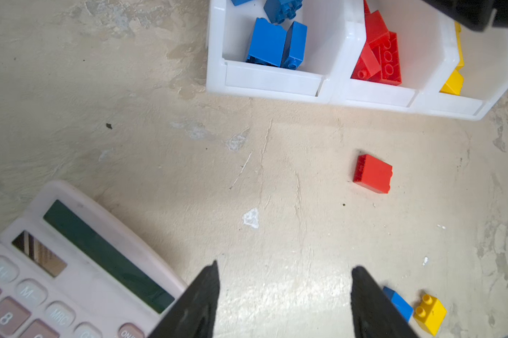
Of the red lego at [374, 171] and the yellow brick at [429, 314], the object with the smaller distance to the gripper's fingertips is the red lego.
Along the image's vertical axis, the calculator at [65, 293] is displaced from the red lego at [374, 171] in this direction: down.
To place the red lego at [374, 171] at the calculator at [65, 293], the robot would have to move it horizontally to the left in the image.
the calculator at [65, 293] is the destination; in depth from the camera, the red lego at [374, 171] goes closer
